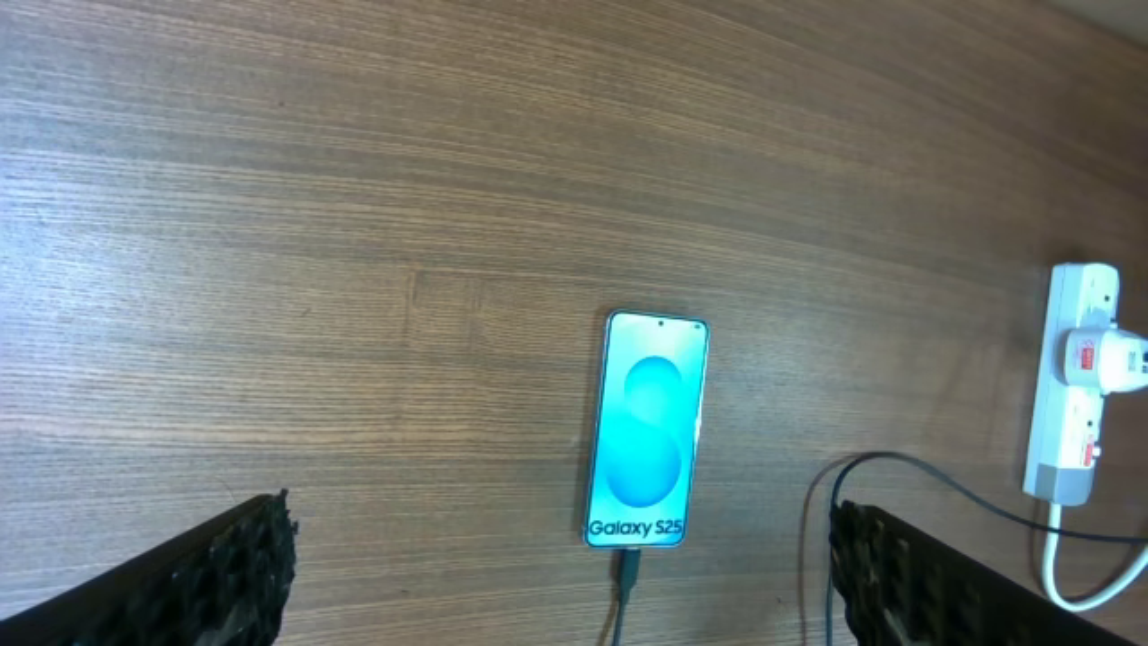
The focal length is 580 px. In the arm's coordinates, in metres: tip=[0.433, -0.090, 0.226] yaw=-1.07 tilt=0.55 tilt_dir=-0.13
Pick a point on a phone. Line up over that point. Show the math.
Phone: pixel (655, 352)
Spot straight below the gripper: (424, 376)
Offset right in the image ≈ 0.140 m
Offset up in the image ≈ 0.011 m
Image right, in the arm's axes = (cos(yaw), sin(yaw)) = (cos(-1.07), sin(-1.07)) = (0.480, -0.877)
Image up, in the arm's axes = (-sin(yaw), cos(yaw)) = (0.877, 0.480)
Move = offset right · image right + offset up · image up = 0.140 · (0.480, -0.877) + 0.011 · (0.877, 0.480) = (0.077, -0.118) m
New position = tip + move = (0.433, -0.090) + (0.077, -0.118) = (0.510, -0.208) m
Length of the move = √(0.077² + (-0.118)²) = 0.141 m
Lined up before the move (within 0.02 m)? 0.141 ≥ 0.02, so no
